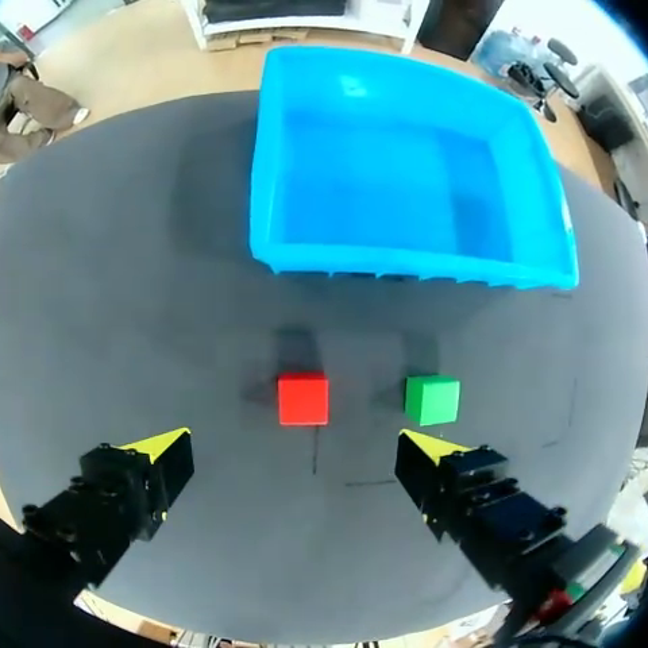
Side to side, the width of the red cube at column 304, row 397 is about 3 centimetres.
Of the green cube at column 432, row 400 and the box, the one in front from the camera's view is the box.
The red cube at column 304, row 397 and the green cube at column 432, row 400 are 9 centimetres apart.
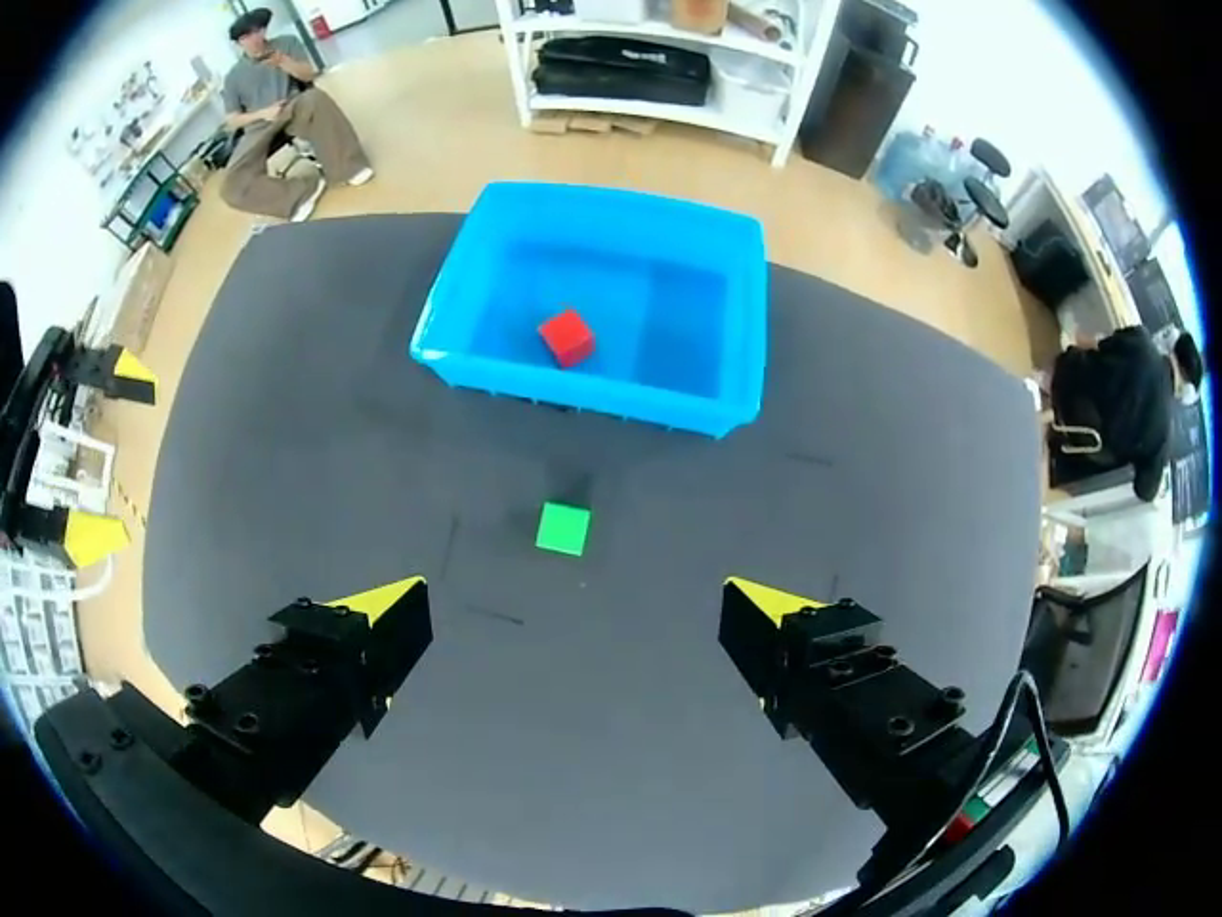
Side to side, the width of the green cube at column 562, row 528 is about 3 centimetres.
The green cube at column 562, row 528 and the red cube at column 566, row 335 are 13 centimetres apart.
